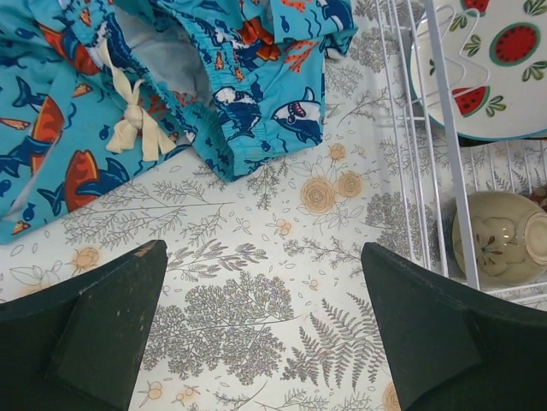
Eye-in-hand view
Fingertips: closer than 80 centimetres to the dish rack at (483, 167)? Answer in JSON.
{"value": true}
